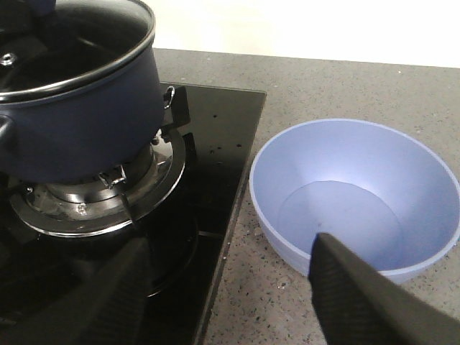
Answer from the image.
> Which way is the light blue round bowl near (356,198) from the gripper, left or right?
Right.
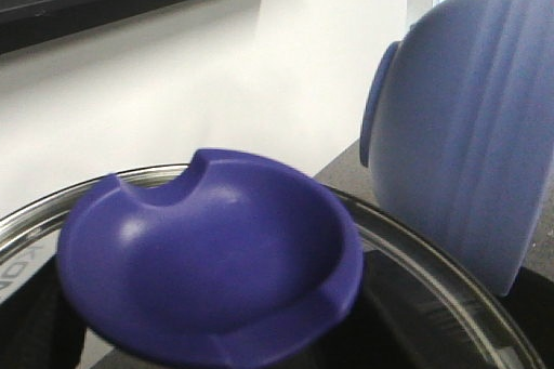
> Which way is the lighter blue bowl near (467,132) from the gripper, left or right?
Right.
